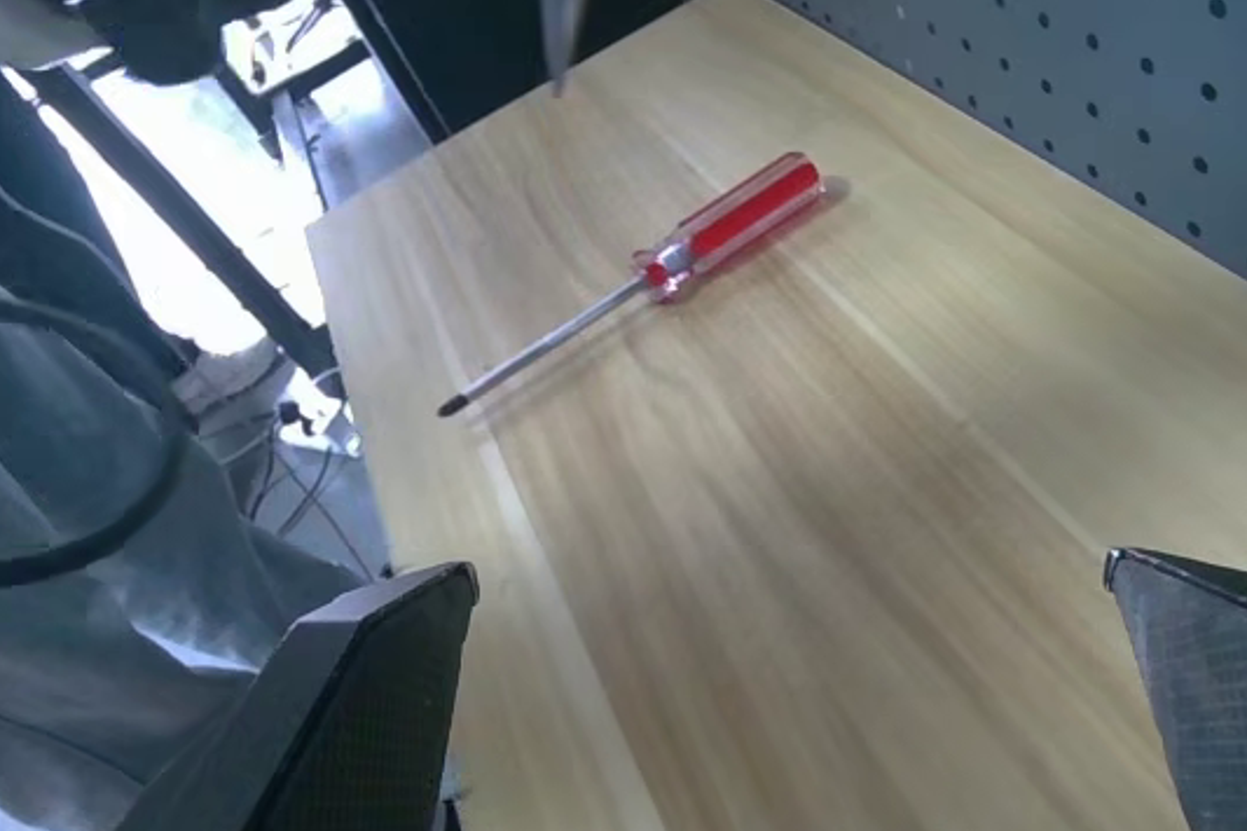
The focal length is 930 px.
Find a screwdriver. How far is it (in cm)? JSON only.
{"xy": [777, 193], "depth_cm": 37.3}
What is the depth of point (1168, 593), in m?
0.093
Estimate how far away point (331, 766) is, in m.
0.069
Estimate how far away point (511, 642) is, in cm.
30.1
